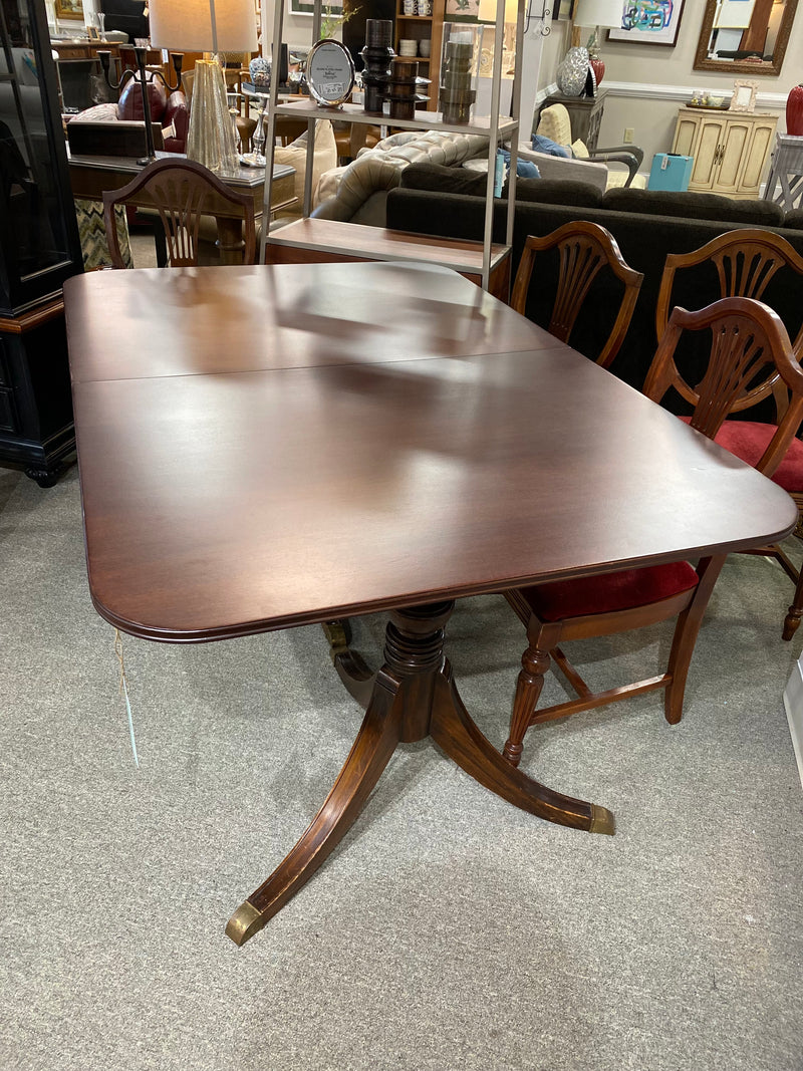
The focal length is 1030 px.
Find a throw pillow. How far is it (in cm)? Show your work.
Location: (318, 159)
Edges: (293, 210), (326, 118)
Span in pixels = √((326 − 293)² + (210 − 118)²) = 98 px
Real span ≈ 46.1 cm
Depth = focal length × real span / span in pixels = 1030 × 46.1 / 98 = 484.5 cm
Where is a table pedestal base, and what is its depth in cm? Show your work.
Location: (386, 726)
Edges: (226, 928), (461, 701)
Span in pixels = √((461 − 226)² + (928 − 701)²) = 327 px
Real span ≈ 64.4 cm
Depth = focal length × real span / span in pixels = 1030 × 64.4 / 327 = 202.9 cm
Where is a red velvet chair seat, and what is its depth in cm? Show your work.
Location: (609, 591)
Edges: (530, 604), (695, 576)
Span in pixels = √((695 − 530)² + (604 − 576)²) = 167 px
Real span ≈ 33.9 cm
Depth = focal length × real span / span in pixels = 1030 × 33.9 / 167 = 209.1 cm
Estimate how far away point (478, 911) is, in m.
2.009
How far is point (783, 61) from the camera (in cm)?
623.2
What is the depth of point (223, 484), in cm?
175.7
